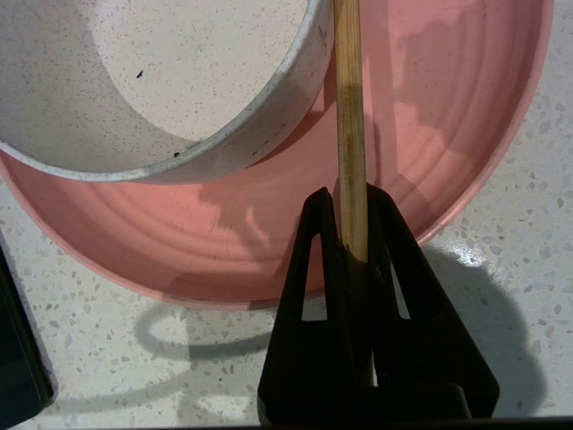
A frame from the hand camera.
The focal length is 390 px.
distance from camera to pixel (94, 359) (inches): 6.8
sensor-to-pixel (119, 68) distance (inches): 6.6
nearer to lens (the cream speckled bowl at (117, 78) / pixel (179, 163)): pixel (179, 163)
